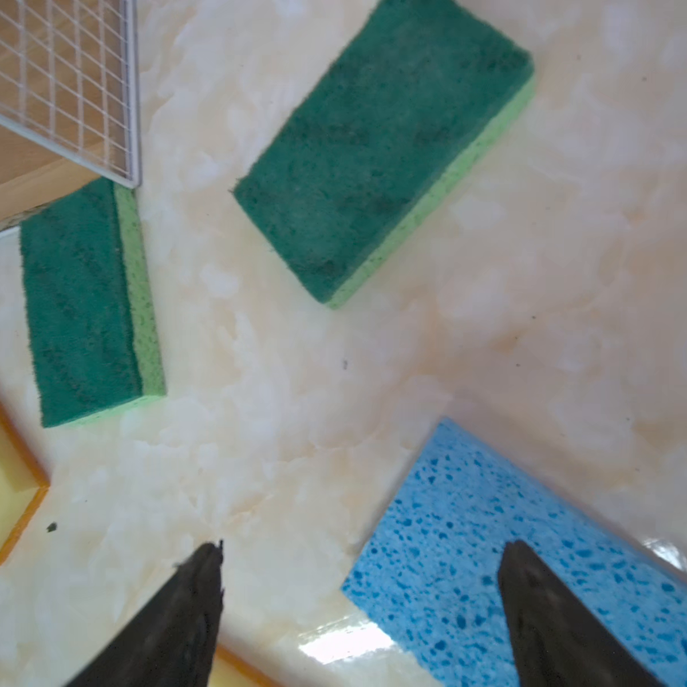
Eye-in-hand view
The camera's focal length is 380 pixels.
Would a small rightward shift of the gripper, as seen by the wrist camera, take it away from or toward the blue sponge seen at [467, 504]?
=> Toward
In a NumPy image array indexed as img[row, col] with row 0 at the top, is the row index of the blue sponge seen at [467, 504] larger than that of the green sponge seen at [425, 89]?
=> Yes
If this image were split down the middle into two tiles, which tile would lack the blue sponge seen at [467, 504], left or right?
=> Left
